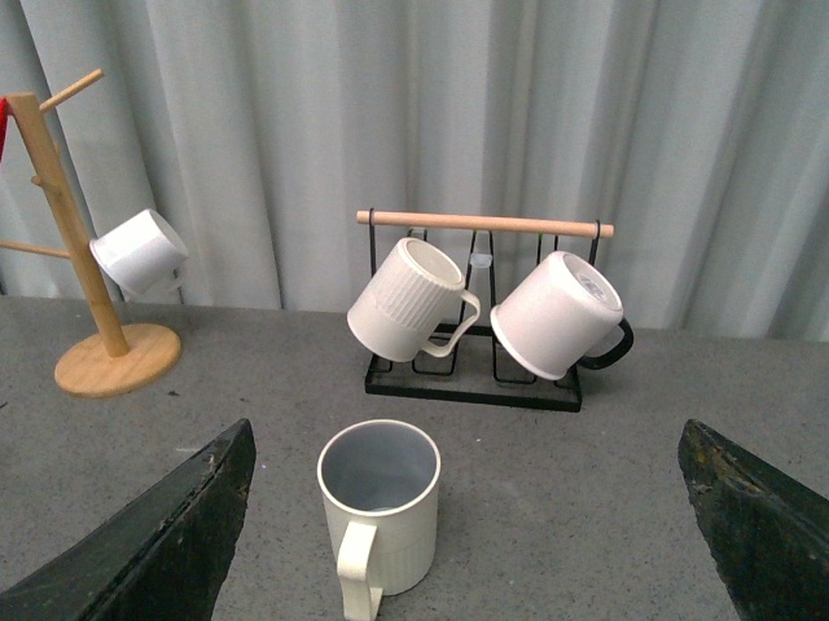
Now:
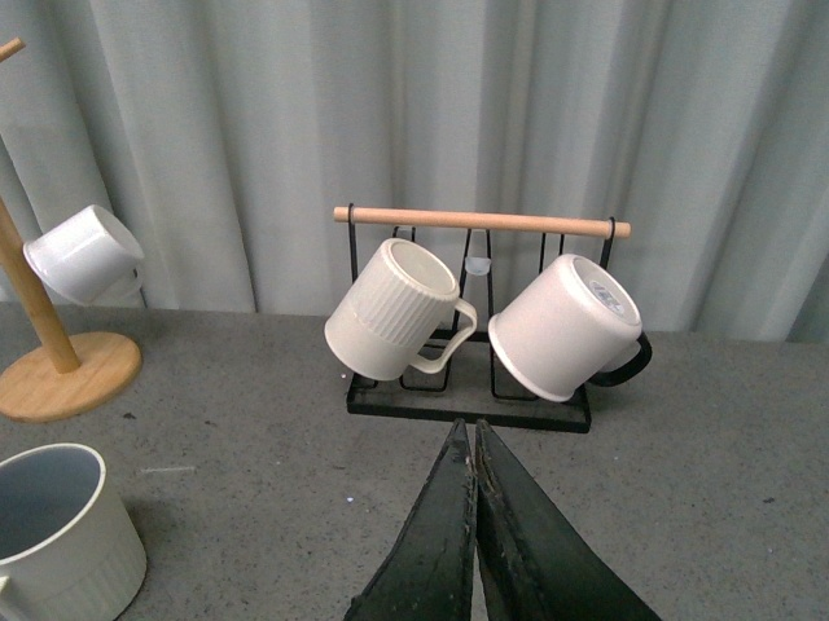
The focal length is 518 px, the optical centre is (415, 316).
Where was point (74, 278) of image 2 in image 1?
[132, 271]
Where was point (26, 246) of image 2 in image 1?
[92, 242]
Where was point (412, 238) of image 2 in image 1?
[424, 238]
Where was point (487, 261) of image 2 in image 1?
[489, 257]
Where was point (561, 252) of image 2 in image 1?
[554, 251]
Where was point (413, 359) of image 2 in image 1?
[425, 344]
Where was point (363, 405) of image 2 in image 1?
[379, 386]
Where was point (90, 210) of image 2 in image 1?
[146, 212]
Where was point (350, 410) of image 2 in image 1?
[368, 391]
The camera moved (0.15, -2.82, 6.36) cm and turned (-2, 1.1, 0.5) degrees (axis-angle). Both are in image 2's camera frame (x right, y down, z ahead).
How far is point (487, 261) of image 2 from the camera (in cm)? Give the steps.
Match in image 1: (489, 257)
Lens distortion: small
Without the rotation = (489, 257) rotated by (2, -1.1, -0.5) degrees = (479, 238)
Shift in y = 238 - 261 = -23 px
Pixels from centre = 238 - 316 = -78 px
Depth = (focal length * move down - pixels from centre * move ahead) / shift = (518 * (-2.82) - (-78) * 6.36) / (-23) = (-1460.76 - (-496.08)) / (-23) = -964.68 / (-23) = 41.9 cm
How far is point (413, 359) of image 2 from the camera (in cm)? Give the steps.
Match in image 1: (425, 344)
Lens distortion: small
Without the rotation = (425, 344) rotated by (2, -1.1, -0.5) degrees = (415, 326)
Shift in y = 326 - 359 = -33 px
Pixels from centre = 326 - 316 = 10 px
Depth = (focal length * move down - pixels from centre * move ahead) / shift = (518 * (-2.82) - 10 * 6.36) / (-33) = (-1460.76 - 63.6) / (-33) = -1524.36 / (-33) = 46.2 cm
